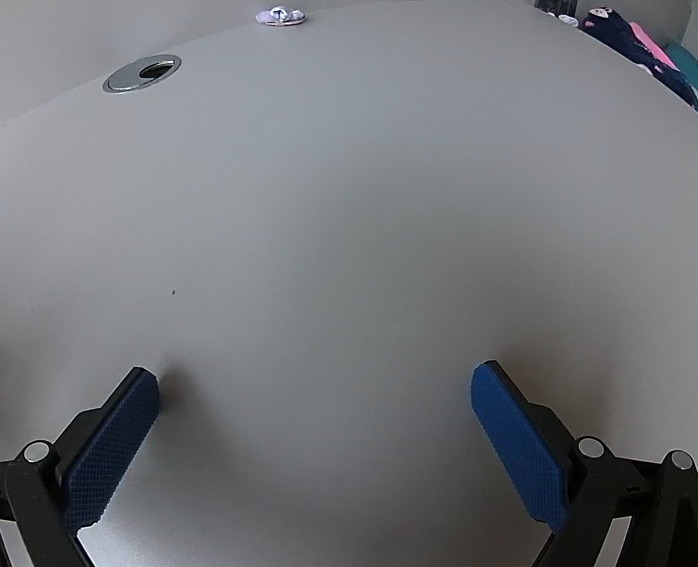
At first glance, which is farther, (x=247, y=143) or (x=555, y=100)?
(x=555, y=100)

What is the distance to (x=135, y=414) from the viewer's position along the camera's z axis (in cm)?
9.0

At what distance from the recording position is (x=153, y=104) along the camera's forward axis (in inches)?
7.88

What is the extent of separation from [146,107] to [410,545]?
0.26 m

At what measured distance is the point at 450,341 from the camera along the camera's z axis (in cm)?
12.6

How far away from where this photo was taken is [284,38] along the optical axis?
25.1 centimetres

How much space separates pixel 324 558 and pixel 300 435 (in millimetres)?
40

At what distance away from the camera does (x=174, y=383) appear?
0.11m

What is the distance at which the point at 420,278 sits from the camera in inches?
5.42

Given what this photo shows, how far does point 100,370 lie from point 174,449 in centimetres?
4.2

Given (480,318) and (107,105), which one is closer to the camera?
(480,318)

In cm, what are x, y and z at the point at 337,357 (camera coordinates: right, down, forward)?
(-0.3, 2.4, 12.2)

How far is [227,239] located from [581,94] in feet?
0.92

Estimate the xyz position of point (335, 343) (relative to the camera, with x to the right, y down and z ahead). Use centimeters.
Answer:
(-0.4, 2.0, 12.5)

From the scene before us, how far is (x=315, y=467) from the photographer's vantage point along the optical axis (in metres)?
0.10

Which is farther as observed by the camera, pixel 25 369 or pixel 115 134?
pixel 115 134

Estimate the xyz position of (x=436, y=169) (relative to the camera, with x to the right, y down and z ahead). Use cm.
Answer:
(4.1, -5.2, 16.7)

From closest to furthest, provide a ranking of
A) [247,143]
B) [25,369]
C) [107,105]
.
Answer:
1. [25,369]
2. [247,143]
3. [107,105]

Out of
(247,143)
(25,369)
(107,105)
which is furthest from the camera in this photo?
(107,105)

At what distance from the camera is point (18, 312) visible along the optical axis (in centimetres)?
12.1

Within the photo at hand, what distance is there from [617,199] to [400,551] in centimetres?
19.4

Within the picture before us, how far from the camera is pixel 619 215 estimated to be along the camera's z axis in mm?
159

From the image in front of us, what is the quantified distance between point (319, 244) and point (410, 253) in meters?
0.04
